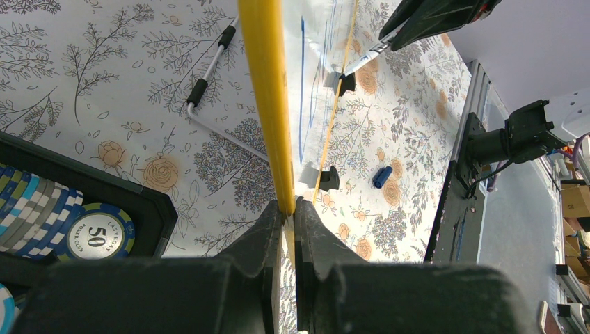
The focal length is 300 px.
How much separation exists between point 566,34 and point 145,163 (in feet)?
2.94

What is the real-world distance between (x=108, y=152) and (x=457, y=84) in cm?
69.0

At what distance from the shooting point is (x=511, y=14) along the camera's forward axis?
2.232 feet

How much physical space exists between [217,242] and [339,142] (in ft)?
0.67

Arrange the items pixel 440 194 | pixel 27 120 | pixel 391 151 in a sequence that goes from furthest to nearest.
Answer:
pixel 440 194 → pixel 391 151 → pixel 27 120

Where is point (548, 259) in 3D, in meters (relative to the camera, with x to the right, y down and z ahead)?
(0.653, 0.230, 0.765)

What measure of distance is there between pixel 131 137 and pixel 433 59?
59.8 cm

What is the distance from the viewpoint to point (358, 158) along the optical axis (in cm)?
40.2

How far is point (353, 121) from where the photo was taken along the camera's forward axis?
412mm

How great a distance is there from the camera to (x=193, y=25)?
29.6 centimetres

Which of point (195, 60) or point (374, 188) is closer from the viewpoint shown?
point (195, 60)

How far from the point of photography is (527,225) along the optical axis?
0.73 metres

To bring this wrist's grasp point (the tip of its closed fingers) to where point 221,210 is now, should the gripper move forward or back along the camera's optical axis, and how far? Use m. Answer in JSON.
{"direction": "forward", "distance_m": 0.121}

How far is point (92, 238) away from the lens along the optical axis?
0.17 metres

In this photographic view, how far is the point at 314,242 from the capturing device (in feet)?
0.29

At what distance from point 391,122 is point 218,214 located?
0.32 meters

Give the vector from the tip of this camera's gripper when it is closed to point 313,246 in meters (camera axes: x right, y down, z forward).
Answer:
(0.007, 0.003, -0.063)

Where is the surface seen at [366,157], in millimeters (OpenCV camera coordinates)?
(96, -18, 412)

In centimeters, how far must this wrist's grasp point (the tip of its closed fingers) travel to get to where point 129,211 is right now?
10.8

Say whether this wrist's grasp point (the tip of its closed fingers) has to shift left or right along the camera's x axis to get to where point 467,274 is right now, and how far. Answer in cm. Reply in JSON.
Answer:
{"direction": "right", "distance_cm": 2.2}

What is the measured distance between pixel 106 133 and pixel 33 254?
0.356ft

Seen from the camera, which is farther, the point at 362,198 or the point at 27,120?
the point at 362,198

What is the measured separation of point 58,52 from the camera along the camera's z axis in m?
0.22

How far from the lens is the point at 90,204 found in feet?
0.57

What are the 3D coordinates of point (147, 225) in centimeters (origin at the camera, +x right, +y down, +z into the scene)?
(-9.3, 3.5, 18.7)

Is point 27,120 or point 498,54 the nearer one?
point 27,120

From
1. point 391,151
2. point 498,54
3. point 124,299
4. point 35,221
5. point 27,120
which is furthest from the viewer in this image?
point 498,54
